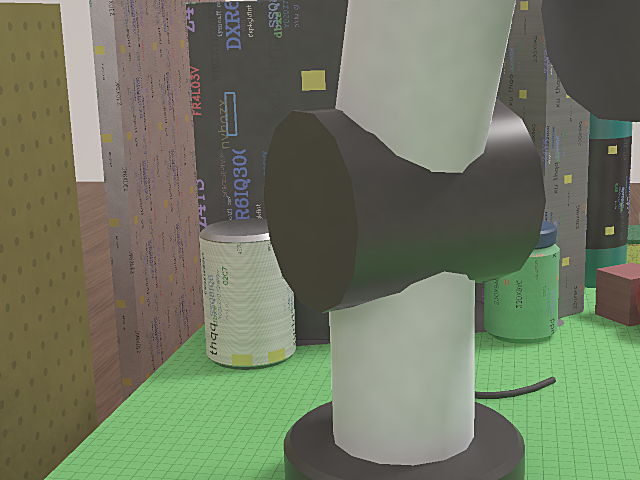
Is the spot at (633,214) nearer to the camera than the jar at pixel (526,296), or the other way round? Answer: jar at pixel (526,296)
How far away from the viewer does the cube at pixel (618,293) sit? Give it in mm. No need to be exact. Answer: 847
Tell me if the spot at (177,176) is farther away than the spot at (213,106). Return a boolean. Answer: True
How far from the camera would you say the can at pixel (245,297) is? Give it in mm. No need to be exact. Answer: 748
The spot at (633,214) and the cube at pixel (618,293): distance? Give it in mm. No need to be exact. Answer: 3847
